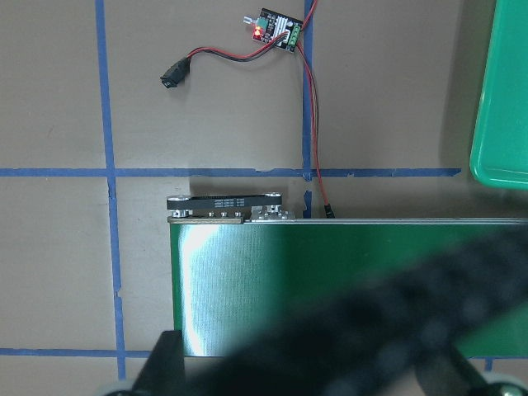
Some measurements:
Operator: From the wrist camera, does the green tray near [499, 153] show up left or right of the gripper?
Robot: right
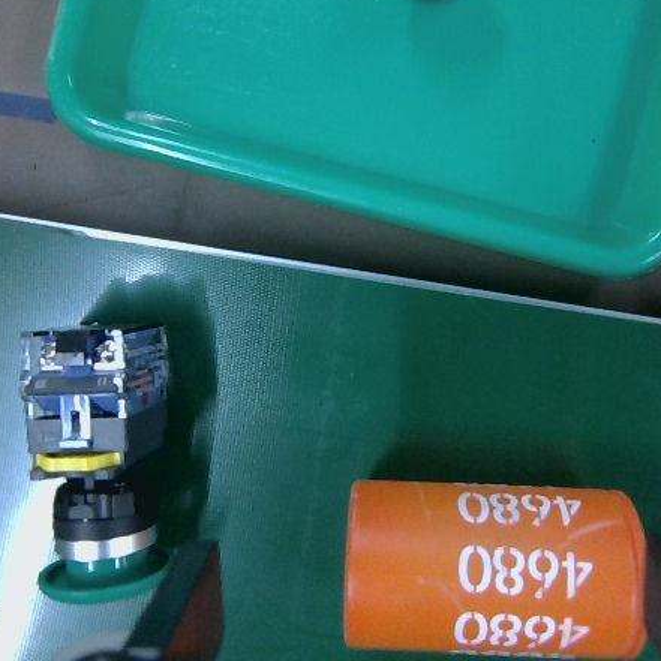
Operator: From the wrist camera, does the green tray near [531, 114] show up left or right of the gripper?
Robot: right
